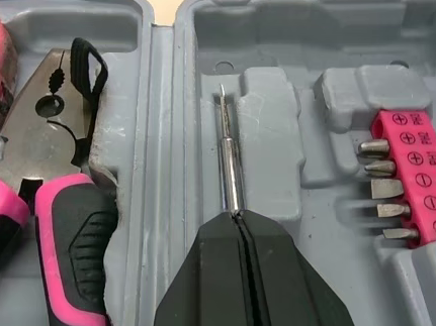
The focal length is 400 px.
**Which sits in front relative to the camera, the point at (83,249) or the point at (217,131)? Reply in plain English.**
I'd say the point at (83,249).

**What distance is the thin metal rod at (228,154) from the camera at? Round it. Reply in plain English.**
The camera is 12 cm from the thin metal rod at (228,154).

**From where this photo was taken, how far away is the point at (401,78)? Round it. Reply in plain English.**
The depth is 14 cm.

